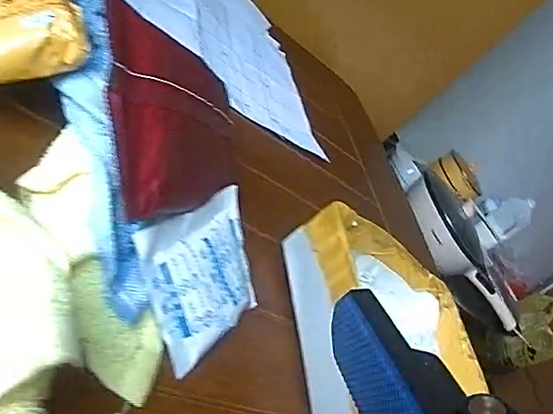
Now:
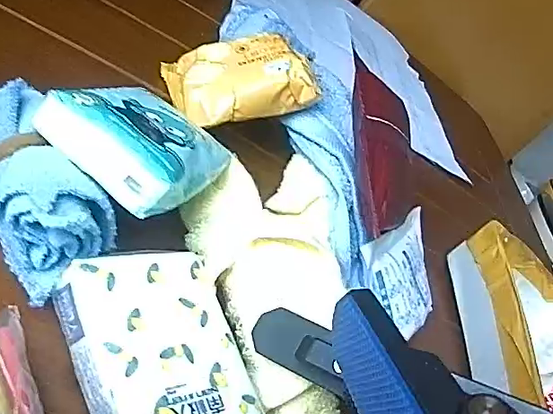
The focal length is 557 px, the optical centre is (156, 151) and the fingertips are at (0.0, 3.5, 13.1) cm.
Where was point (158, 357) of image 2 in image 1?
out of view
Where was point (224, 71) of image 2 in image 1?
out of view
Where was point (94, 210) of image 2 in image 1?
out of view
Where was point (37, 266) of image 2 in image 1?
out of view
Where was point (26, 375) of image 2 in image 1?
out of view
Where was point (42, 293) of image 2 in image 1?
out of view
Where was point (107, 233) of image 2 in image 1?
out of view
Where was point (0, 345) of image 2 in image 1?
out of view
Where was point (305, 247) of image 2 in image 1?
[12, 233]
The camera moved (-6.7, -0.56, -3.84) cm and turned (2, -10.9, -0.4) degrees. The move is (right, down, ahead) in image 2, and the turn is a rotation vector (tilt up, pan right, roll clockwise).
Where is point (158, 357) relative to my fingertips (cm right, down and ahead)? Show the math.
Same point in image 1: out of view, so can't triangulate
Depth by eye ~ 16.2 cm
Right of the camera ~ 0.1 cm
Down from the camera ~ 6.3 cm
From the fingertips = (right, down, depth) - fingertips = (0.1, 6.3, 16.2) - (0.0, 3.5, 13.1) = (0.1, 2.8, 3.1) cm
Would closing now pinch that exact spot? no
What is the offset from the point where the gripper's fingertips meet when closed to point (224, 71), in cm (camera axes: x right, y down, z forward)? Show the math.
Same point in image 1: out of view, so can't triangulate
Depth by eye ~ 28.5 cm
Right of the camera ~ 3.6 cm
Down from the camera ~ -4.2 cm
From the fingertips = (right, down, depth) - fingertips = (3.6, -4.2, 28.5) - (0.0, 3.5, 13.1) = (3.6, -7.7, 15.4) cm
Would closing now pinch that exact spot? no
